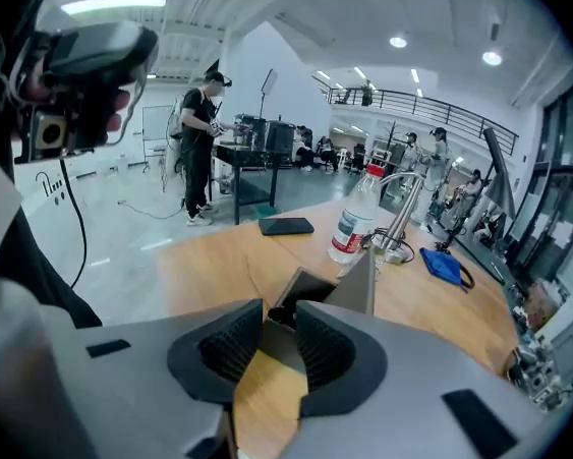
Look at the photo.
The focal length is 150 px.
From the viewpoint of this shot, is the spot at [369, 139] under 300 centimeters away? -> no
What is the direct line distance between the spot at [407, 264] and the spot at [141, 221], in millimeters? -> 2552 millimeters
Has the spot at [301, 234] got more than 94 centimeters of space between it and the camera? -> no
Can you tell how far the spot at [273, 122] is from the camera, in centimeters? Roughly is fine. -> 276 centimeters
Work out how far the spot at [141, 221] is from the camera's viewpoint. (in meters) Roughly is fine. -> 1.55 meters
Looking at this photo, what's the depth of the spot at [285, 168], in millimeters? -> 3706 millimeters
